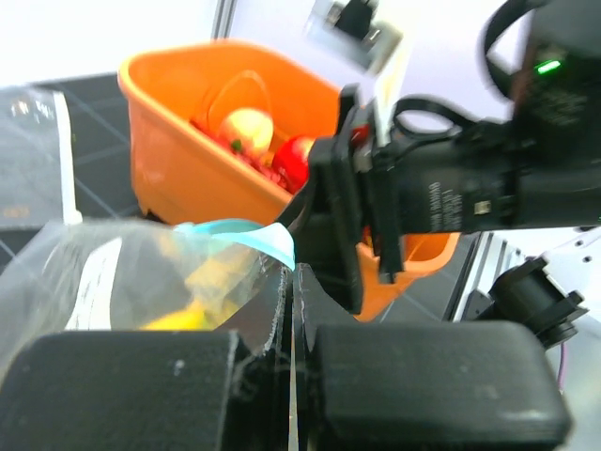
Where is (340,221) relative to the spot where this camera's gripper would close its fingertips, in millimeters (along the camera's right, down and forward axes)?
(22, -21, 31)

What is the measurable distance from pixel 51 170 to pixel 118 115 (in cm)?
17.5

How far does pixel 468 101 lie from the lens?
64.5 cm

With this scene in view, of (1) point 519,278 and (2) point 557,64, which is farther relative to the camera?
(1) point 519,278

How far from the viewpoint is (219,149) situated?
0.319m

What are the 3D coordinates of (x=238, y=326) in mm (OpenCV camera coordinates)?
(-15, 24, 88)

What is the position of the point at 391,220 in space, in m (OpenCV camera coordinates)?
(0.046, -0.004, 0.189)

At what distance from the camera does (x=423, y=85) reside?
0.671 m

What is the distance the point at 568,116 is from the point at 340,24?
10.0 cm

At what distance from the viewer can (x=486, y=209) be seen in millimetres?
184

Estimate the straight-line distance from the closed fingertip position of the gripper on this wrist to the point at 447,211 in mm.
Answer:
92

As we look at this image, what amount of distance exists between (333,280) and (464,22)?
59.2 centimetres

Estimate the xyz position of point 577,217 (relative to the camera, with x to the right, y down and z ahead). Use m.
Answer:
(0.132, -0.005, 0.174)

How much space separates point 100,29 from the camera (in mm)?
622

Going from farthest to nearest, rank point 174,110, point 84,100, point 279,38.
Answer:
point 279,38
point 84,100
point 174,110

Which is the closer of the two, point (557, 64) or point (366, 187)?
point (557, 64)

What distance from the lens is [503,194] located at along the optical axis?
7.05 inches

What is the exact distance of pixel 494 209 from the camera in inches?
7.22

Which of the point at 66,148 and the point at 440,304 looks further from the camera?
the point at 440,304

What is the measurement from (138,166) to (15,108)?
243 mm

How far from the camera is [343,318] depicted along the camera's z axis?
90 millimetres

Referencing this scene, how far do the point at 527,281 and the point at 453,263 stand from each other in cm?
21.6

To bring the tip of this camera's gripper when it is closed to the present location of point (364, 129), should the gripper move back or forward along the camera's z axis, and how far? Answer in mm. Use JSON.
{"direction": "forward", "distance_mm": 28}

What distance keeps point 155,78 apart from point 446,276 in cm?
49.7

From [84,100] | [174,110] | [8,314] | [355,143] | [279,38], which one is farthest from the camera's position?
[279,38]

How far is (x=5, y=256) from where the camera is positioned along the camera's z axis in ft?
1.169

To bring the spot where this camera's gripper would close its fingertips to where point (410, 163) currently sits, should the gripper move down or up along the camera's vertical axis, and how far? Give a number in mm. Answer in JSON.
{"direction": "up", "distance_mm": 51}
